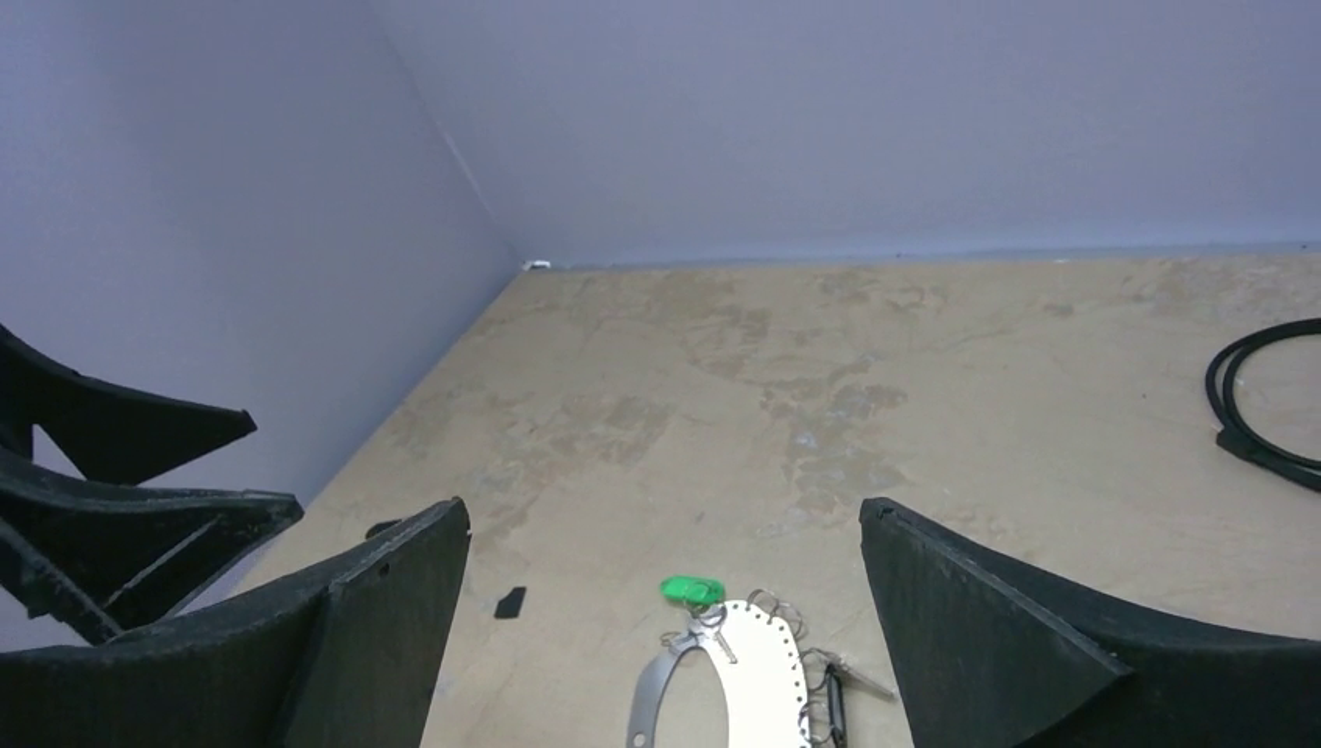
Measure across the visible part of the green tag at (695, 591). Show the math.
True size ≈ 4.6 cm
Edge pixels: (660, 588), (722, 594)
Apparent size = sqrt((722 - 660)^2 + (594 - 588)^2) = 62 px
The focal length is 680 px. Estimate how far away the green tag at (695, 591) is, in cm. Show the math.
Depth = focal length * true size / apparent size = 680 * 4.6 / 62 = 50.5 cm
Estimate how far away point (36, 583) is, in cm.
25.2
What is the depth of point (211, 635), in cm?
7.4
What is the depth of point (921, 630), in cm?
11.4
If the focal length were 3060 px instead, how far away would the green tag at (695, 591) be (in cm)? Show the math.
Depth = focal length * true size / apparent size = 3060 * 4.6 / 62 = 227.0 cm
